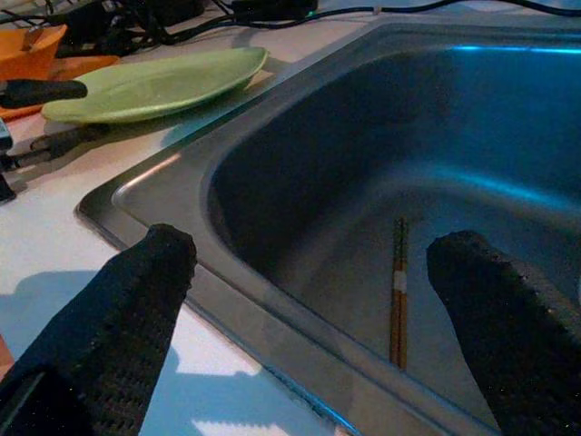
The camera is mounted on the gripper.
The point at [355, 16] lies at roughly 53.2 centimeters from the camera.
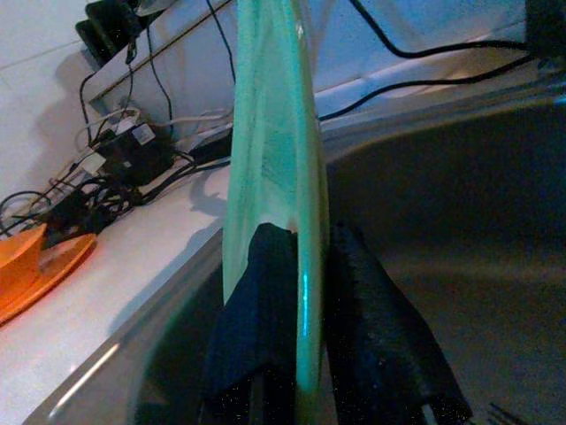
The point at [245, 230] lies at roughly 17.4 centimeters from the camera.
